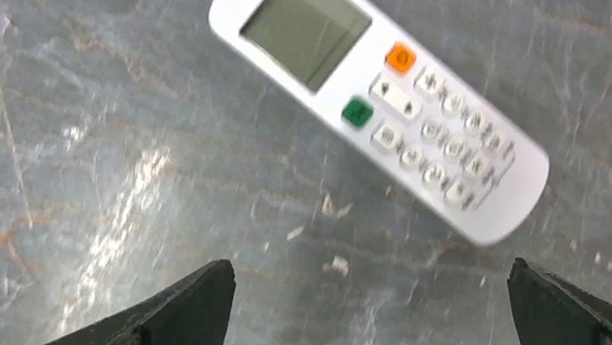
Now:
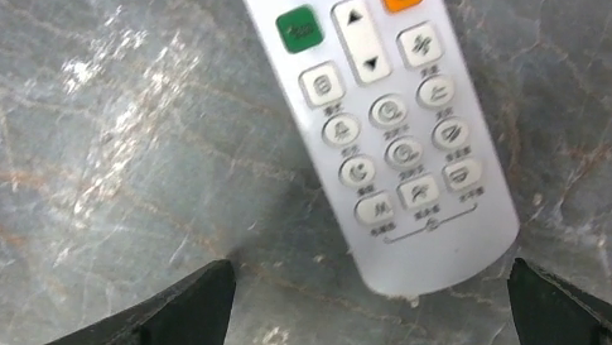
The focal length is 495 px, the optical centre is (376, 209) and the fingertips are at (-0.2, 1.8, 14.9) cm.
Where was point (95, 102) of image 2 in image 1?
[87, 154]
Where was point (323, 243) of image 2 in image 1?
[268, 233]
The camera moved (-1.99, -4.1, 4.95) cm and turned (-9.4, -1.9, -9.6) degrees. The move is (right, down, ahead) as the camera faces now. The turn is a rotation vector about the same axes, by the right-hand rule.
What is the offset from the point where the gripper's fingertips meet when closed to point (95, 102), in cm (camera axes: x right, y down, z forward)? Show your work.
Same point in image 1: (87, 154)
Lens distortion: small
Without the rotation = (87, 154) rotated by (9.4, 1.9, 9.6) degrees = (118, 24)
Parallax in y = 24 - 102 = -78 px
Pixels from centre = 24 - 209 = -185 px
Depth = (focal length * move down - pixels from centre * move ahead) / parallax = (495 * (-4.1) - (-185) * 4.95) / (-78) = (-2029.5 - (-915.75)) / (-78) = -1113.75 / (-78) = 14.3 cm
Right of the camera = (x - centre x) * depth / focal length = (95 - 376) * 14.3 / 495 = -8.1 cm
Down from the camera = (y - centre y) * depth / focal length = (102 - 209) * 14.3 / 495 = -3.1 cm
From the fingertips = (right, down, depth) - fingertips = (-8.1, -3.1, 14.3) - (-0.2, 1.8, 14.9) = (-7.9, -4.9, -0.6) cm
If I closed now, would that point be between the fingertips? no
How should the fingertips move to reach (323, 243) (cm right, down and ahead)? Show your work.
Same point in image 1: (268, 233)
Lens distortion: small
Without the rotation = (268, 233) rotated by (9.4, 1.9, 9.6) degrees = (289, 135)
Parallax in y = 135 - 243 = -108 px
Pixels from centre = 135 - 209 = -74 px
Depth = (focal length * move down - pixels from centre * move ahead) / parallax = (495 * (-4.1) - (-74) * 4.95) / (-108) = (-2029.5 - (-366.3)) / (-108) = -1663.2 / (-108) = 15.4 cm
Right of the camera = (x - centre x) * depth / focal length = (323 - 376) * 15.4 / 495 = -1.6 cm
Down from the camera = (y - centre y) * depth / focal length = (243 - 209) * 15.4 / 495 = 1.1 cm
From the fingertips = (right, down, depth) - fingertips = (-1.6, 1.1, 15.4) - (-0.2, 1.8, 14.9) = (-1.4, -0.7, 0.5) cm
If I closed now, would that point be between the fingertips? maybe
